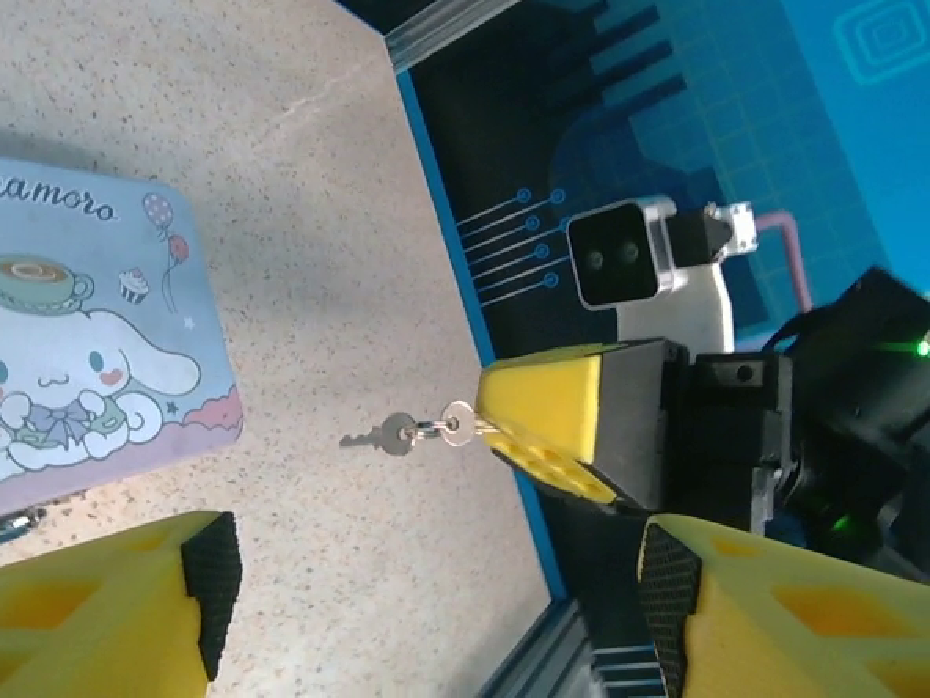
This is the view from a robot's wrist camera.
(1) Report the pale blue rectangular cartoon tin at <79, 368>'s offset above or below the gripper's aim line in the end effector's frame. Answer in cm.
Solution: Down: 4.7 cm
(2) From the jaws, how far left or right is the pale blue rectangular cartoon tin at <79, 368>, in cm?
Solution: Left: 13.5 cm
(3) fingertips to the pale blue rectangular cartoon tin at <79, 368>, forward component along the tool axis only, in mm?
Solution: 126 mm
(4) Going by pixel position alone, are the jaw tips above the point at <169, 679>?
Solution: Yes
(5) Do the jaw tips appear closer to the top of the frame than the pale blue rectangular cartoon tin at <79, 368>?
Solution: No
